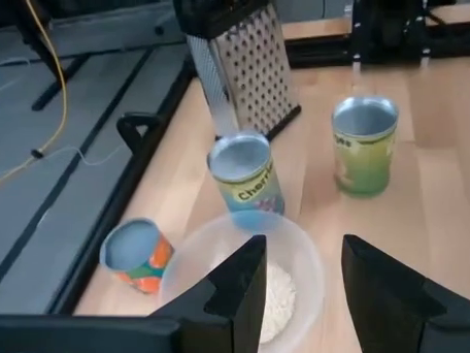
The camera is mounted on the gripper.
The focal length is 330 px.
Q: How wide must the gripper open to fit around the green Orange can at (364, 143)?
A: Around 58 mm, I'd say.
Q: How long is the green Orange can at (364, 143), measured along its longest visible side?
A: About 111 mm, I think.
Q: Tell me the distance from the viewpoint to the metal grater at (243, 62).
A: It's about 403 mm away.
